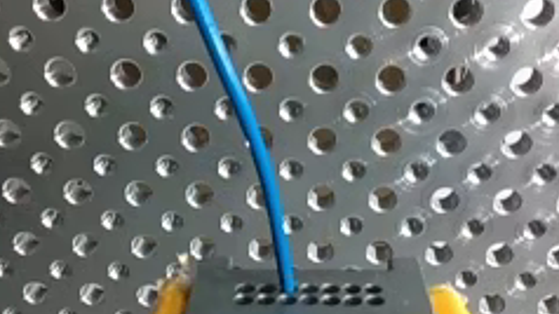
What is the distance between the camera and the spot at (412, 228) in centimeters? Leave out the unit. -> 23.6
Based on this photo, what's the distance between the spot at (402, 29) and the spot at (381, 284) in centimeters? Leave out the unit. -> 10.7
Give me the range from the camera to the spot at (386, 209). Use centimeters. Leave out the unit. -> 23.1
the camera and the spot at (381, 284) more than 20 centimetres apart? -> nope
